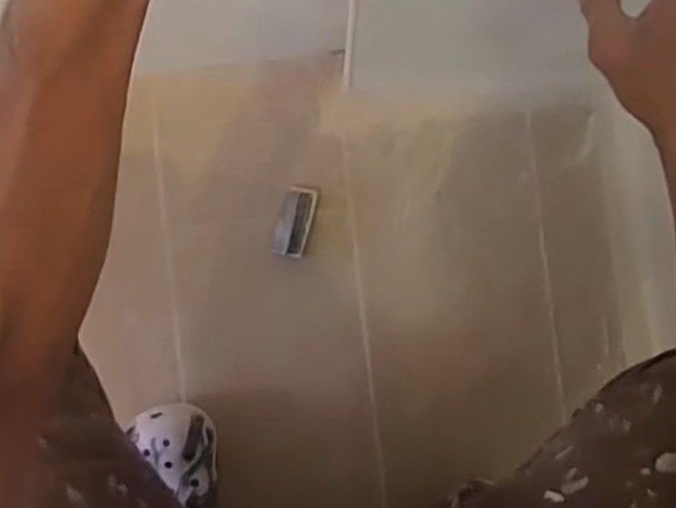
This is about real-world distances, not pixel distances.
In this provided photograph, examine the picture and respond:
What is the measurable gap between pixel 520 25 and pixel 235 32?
28.1 cm

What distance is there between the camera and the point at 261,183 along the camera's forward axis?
2.399 ft

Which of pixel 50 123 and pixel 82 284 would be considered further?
pixel 82 284

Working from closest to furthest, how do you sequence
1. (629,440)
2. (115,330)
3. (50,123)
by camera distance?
(50,123), (629,440), (115,330)

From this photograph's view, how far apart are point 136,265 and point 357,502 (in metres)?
0.339

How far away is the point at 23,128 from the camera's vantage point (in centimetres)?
25.4

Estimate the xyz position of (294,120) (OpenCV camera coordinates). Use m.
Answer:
(-0.046, -0.140, 0.721)

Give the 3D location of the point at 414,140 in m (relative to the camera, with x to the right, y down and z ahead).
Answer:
(0.080, -0.119, 0.717)

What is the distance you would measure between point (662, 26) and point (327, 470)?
0.527 metres

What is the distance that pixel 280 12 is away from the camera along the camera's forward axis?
0.695m

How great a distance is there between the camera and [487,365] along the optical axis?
28.39 inches

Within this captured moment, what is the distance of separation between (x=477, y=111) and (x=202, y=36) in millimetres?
290

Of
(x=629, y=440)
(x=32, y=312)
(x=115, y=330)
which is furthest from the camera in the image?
(x=115, y=330)

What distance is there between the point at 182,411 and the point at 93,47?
19.65 inches

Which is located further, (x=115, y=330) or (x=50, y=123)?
(x=115, y=330)

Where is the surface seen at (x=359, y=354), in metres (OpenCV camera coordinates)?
(0.023, 0.105, 0.720)

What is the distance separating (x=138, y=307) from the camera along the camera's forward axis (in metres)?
0.720

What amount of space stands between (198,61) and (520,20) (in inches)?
12.64

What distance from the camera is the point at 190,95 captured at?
71.2 centimetres

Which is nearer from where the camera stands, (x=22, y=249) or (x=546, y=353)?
(x=22, y=249)

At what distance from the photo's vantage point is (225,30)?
2.288 feet

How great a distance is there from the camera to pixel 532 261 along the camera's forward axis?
721 millimetres

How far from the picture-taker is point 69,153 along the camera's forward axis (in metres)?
0.267
